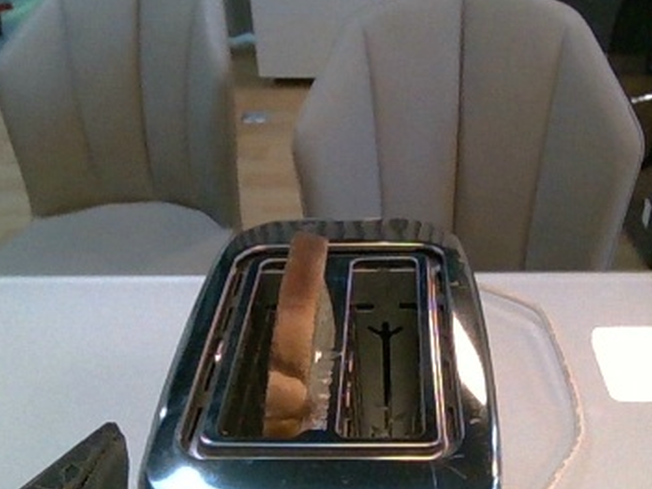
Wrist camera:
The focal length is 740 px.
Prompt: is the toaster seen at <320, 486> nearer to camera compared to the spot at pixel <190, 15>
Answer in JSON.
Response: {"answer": true}

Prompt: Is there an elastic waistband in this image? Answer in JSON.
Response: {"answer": false}

